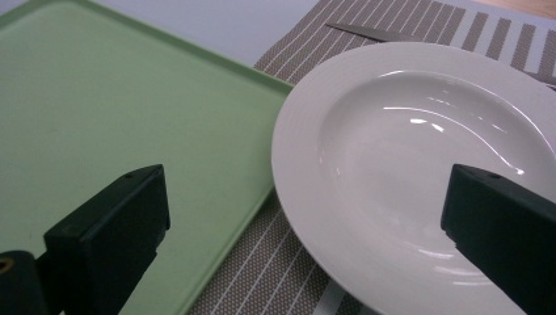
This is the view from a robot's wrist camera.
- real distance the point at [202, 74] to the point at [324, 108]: 13 cm.
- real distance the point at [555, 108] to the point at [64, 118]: 38 cm.
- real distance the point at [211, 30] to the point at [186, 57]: 5 cm.
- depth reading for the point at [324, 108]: 21 cm.
